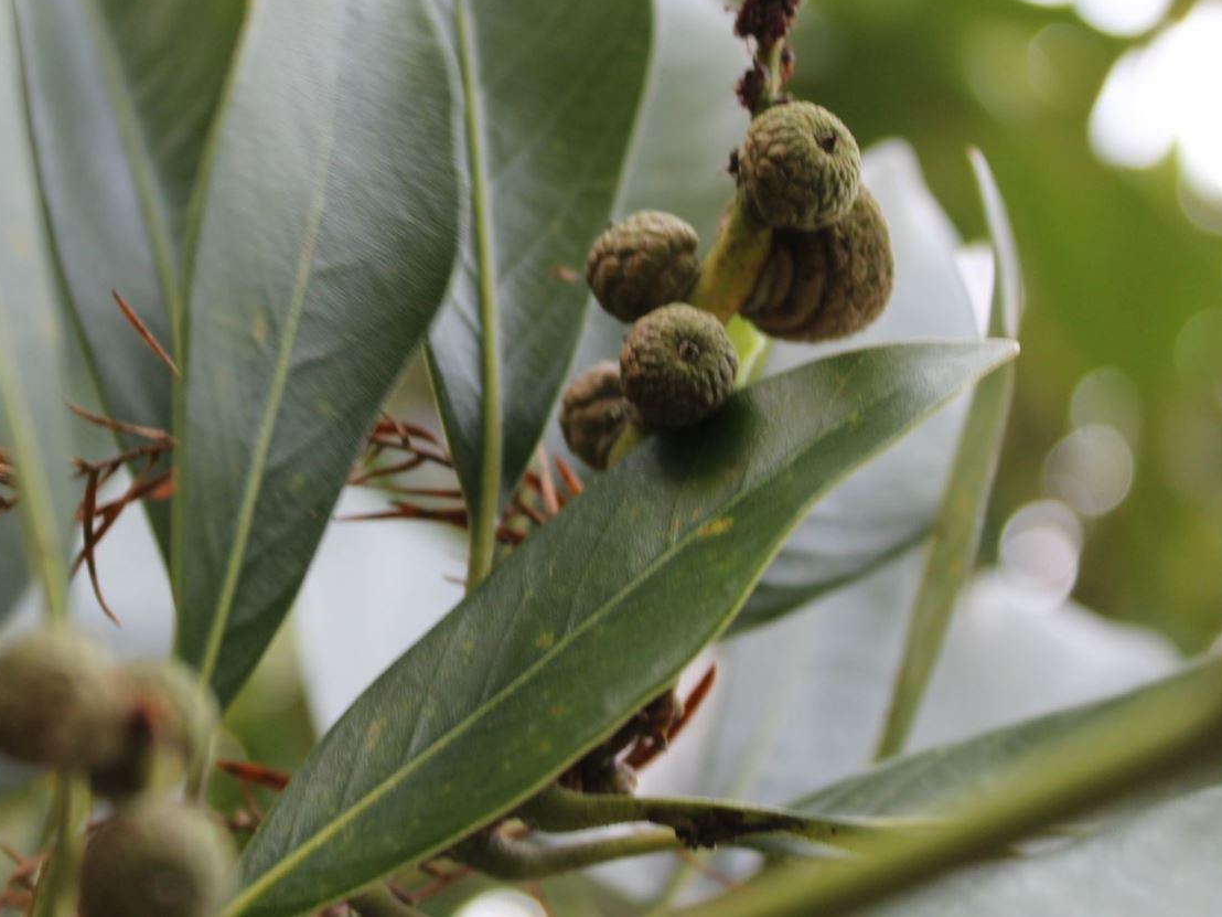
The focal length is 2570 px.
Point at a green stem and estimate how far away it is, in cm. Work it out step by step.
Pixel: (681, 817)
Edge pixels: (520, 809), (898, 824)
Apparent size = sqrt((898 - 520)^2 + (824 - 809)^2) = 378 px
Physical size ≈ 4.0 cm
Depth = focal length * physical size / apparent size = 2570 * 4.0 / 378 = 27.2 cm
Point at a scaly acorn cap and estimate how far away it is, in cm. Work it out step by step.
Pixel: (825, 277)
Edge pixels: (760, 329), (887, 232)
Apparent size = sqrt((887 - 760)^2 + (329 - 232)^2) = 160 px
Physical size ≈ 1.8 cm
Depth = focal length * physical size / apparent size = 2570 * 1.8 / 160 = 28.9 cm
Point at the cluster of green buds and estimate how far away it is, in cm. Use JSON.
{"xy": [752, 262], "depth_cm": 29.5}
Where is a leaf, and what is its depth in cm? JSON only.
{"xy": [302, 266], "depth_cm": 28.3}
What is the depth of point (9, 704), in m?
0.223
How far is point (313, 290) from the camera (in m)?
0.283
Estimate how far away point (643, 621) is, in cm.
26.4
